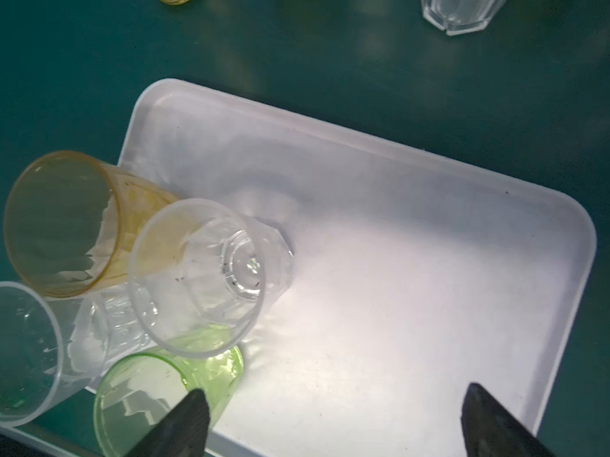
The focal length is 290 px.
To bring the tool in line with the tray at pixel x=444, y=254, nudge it right.
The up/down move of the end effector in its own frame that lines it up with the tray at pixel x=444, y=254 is 29 mm down.
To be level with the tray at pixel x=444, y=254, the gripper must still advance 136 mm.
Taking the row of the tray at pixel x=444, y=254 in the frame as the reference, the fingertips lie below it.
